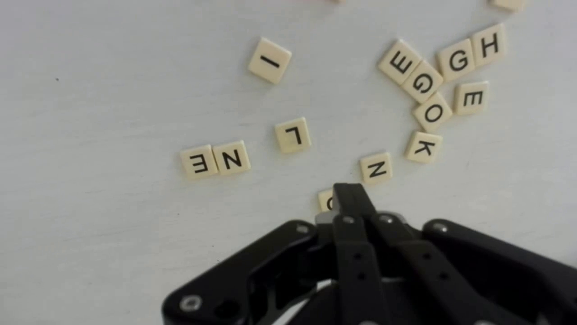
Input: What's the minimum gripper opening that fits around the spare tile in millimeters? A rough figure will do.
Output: 20 millimetres
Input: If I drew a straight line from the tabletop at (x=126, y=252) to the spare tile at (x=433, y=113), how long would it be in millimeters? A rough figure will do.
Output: 216 millimetres
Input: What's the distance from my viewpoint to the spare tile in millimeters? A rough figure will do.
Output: 200 millimetres
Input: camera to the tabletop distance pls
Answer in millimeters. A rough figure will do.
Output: 220 millimetres
